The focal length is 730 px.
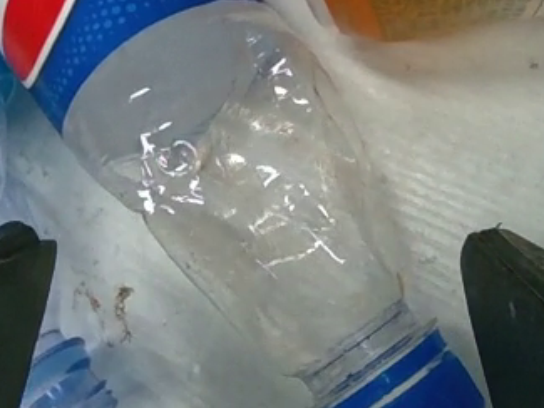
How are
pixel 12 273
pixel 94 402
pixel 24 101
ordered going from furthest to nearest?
pixel 24 101 → pixel 94 402 → pixel 12 273

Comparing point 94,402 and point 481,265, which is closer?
point 481,265

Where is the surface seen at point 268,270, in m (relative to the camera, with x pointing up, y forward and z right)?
(-0.013, 0.147, -0.001)

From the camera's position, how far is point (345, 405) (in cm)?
14.0

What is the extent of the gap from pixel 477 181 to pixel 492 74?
2.7 cm

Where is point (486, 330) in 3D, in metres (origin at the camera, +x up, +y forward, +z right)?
(-0.024, 0.139, 0.040)

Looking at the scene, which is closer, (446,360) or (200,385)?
(446,360)

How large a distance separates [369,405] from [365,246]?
3.1 centimetres

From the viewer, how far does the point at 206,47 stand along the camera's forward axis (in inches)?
5.82

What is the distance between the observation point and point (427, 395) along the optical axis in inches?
5.43

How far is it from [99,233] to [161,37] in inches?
2.97

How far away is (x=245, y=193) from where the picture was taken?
14.7 centimetres

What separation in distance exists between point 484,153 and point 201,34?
0.249 ft

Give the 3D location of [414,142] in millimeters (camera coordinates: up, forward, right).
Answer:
(15, 182, 36)

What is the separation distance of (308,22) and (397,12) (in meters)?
0.054

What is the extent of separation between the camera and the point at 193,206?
14.7cm

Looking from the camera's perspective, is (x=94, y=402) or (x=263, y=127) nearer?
(x=263, y=127)

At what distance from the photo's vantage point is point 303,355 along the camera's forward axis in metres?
0.148

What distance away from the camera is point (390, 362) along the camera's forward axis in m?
0.139

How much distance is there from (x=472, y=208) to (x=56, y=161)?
0.116 metres

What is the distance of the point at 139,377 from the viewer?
0.194 meters

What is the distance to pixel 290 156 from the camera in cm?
15.0

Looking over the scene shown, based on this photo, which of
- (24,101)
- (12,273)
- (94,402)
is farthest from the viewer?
(24,101)
